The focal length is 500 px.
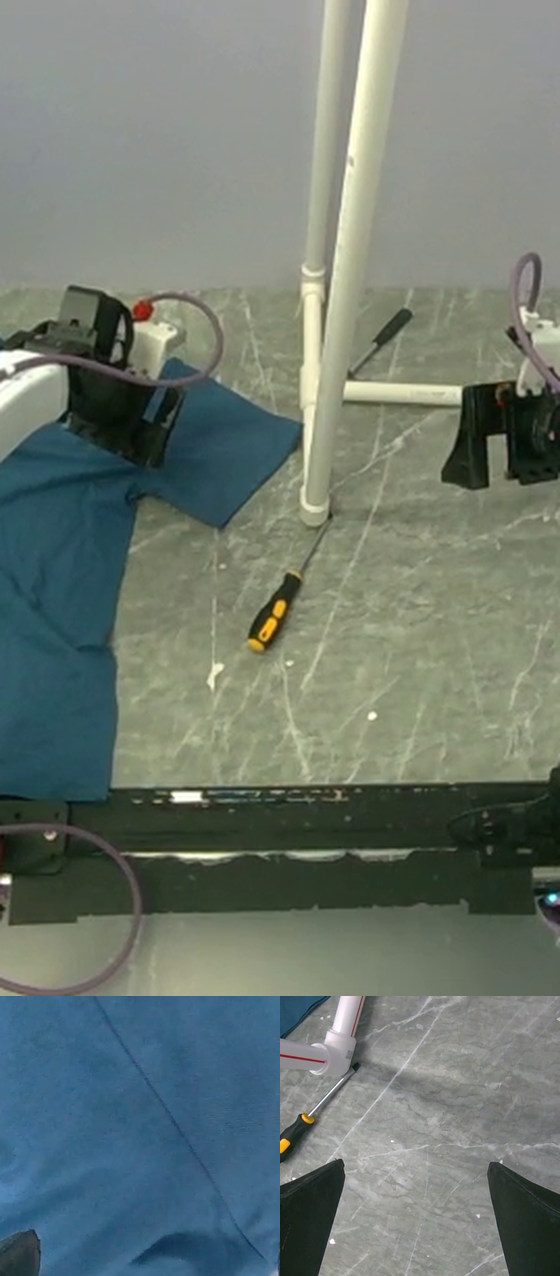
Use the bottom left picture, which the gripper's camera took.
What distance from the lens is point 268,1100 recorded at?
17.5 cm

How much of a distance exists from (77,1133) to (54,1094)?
1.5cm

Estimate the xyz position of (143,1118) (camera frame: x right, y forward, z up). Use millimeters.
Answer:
(2, 175, 6)

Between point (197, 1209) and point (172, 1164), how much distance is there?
0.020 meters

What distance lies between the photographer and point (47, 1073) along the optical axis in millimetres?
172

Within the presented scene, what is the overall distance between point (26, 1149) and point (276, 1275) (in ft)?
0.355

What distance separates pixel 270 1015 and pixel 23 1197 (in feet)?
0.350

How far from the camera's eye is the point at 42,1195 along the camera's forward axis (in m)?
0.182

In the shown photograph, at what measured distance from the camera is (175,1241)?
0.188 meters

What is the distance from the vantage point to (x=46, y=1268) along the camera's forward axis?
7.50 inches

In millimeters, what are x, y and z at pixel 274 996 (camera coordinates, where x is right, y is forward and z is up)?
(45, 165, 46)

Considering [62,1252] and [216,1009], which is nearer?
[216,1009]

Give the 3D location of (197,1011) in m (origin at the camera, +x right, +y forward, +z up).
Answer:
(0.019, 0.167, 0.040)

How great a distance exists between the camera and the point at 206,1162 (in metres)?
0.179

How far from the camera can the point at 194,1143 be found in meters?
0.178

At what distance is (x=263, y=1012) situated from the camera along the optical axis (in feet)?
0.548

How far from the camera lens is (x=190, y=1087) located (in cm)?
17.3

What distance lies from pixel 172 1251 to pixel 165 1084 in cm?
6.4
